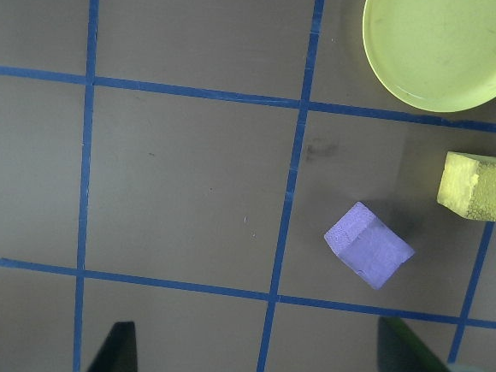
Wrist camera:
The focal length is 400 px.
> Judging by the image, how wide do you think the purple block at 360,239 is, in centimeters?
7.9 cm
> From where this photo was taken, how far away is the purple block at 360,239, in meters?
0.414 m
